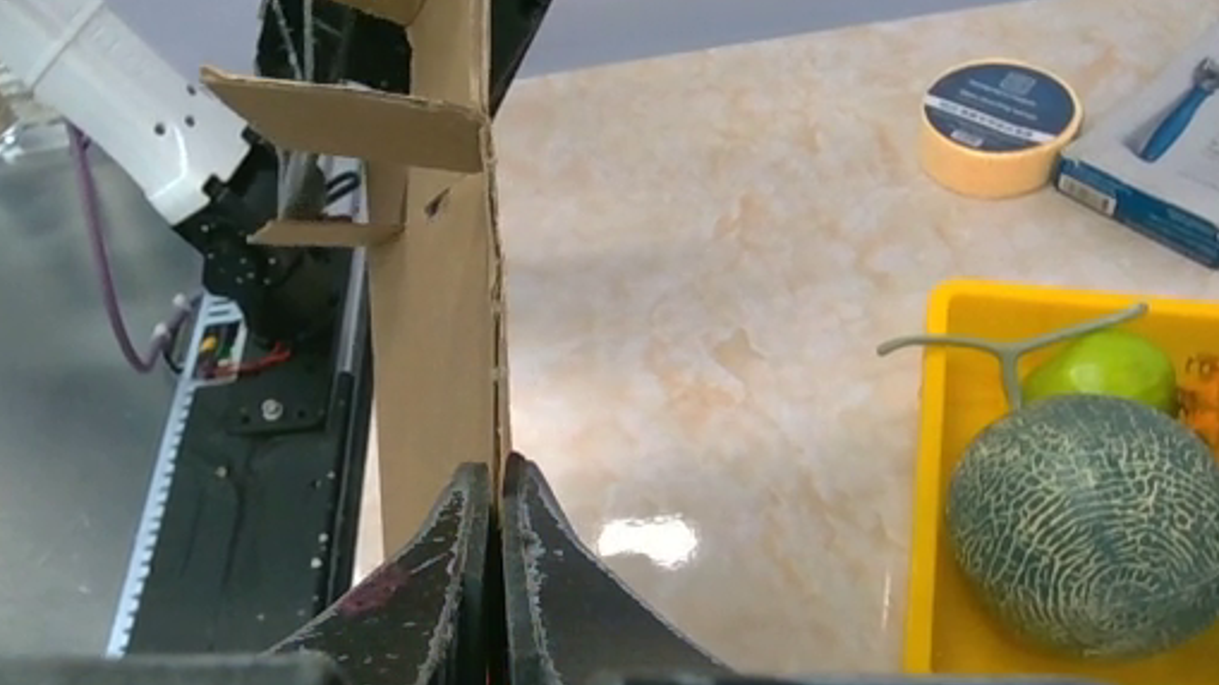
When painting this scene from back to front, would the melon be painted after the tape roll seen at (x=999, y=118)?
yes
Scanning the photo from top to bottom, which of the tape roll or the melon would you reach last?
the melon
